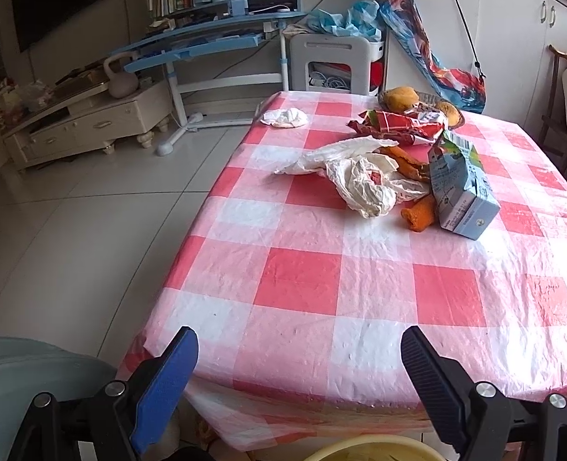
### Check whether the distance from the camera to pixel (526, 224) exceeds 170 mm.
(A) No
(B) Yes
B

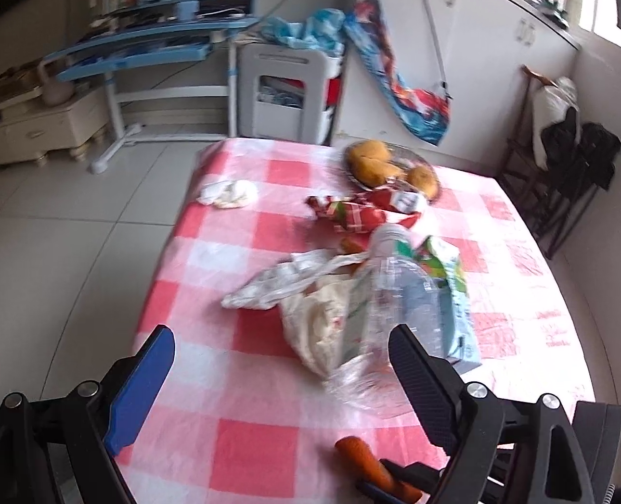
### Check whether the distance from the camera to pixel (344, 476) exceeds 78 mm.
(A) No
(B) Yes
B

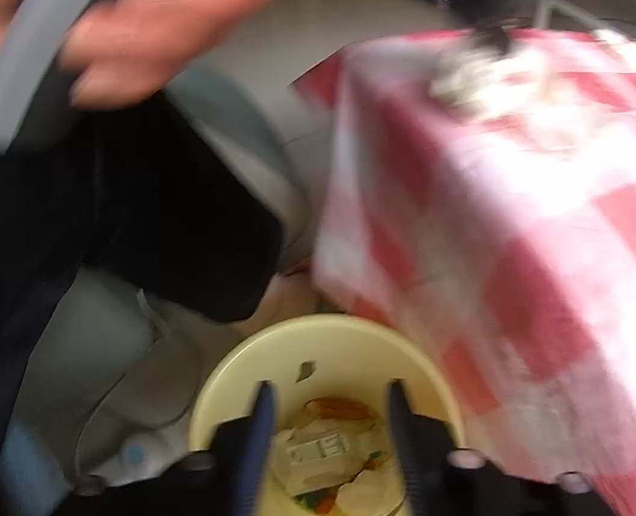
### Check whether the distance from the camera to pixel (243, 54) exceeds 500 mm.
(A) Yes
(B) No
A

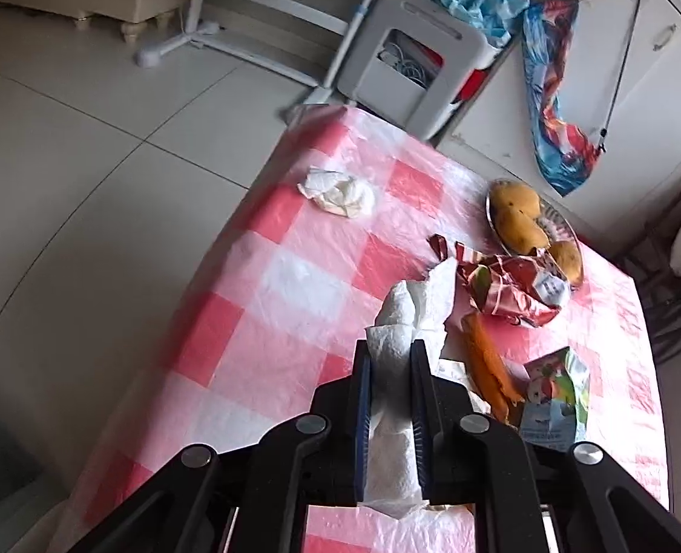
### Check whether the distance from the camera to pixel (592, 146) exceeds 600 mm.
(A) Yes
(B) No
A

